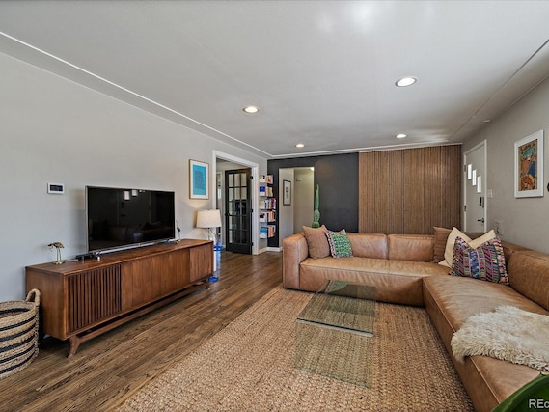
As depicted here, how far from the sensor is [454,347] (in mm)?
1396

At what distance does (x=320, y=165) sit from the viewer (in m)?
5.62

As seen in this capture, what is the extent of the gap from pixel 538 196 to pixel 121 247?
4.04m

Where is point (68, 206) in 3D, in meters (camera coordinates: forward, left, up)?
(2.35, 1.90, -0.01)

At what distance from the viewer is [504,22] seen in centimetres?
151

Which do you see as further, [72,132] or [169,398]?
[72,132]

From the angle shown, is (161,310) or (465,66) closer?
(465,66)

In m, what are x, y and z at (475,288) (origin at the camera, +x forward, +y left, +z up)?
(2.07, -1.72, -0.71)

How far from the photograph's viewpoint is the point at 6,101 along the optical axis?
1986 millimetres

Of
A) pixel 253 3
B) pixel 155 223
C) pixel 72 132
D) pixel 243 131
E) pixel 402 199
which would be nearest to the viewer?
pixel 253 3

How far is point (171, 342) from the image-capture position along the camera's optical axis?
215 cm

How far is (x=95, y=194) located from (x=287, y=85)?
2.06 meters

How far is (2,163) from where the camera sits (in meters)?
1.96

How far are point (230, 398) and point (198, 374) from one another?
1.10 feet

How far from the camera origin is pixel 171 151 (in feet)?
11.2

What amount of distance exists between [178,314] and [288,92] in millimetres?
2577

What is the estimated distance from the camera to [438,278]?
2442 millimetres

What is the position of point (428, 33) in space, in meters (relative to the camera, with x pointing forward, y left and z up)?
(1.62, -1.03, 1.16)

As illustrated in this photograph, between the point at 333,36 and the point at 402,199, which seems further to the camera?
the point at 402,199

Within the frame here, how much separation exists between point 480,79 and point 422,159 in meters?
2.73

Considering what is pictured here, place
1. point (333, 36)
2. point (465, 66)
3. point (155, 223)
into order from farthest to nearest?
1. point (155, 223)
2. point (465, 66)
3. point (333, 36)

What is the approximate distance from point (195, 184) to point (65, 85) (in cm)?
184

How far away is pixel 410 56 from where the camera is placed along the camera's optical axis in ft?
6.18
